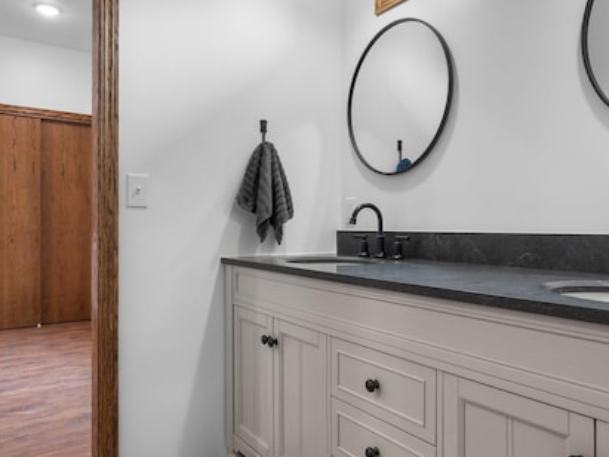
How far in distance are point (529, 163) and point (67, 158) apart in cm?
454

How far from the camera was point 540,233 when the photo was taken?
1.47m

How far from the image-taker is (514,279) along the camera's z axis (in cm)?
121

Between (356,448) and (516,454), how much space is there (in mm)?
528

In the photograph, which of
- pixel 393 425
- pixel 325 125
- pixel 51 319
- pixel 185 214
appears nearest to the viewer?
pixel 393 425

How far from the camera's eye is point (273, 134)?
2155 mm

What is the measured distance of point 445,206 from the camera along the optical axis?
5.98ft

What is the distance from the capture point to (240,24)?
2.08 metres

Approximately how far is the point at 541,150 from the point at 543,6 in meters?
0.45

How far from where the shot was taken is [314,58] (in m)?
2.27

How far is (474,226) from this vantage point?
1.70 m

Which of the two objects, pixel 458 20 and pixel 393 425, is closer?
pixel 393 425

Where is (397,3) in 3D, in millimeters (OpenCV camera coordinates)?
(395, -940, 2036)

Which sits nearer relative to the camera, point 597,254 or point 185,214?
point 597,254

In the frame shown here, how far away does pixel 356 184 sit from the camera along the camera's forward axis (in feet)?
7.45

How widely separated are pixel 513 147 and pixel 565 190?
23cm

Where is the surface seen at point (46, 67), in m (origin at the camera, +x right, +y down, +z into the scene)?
(-2.36, -1.49, 4.80)

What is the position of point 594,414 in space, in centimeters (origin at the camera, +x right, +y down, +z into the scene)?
(48, 30, 78)

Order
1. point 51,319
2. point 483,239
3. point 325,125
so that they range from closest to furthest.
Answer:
point 483,239, point 325,125, point 51,319

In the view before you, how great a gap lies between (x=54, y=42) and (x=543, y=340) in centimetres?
509

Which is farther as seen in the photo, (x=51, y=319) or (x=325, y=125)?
(x=51, y=319)

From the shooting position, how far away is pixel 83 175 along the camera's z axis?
4.99 meters

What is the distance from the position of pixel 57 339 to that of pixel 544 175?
4114 mm
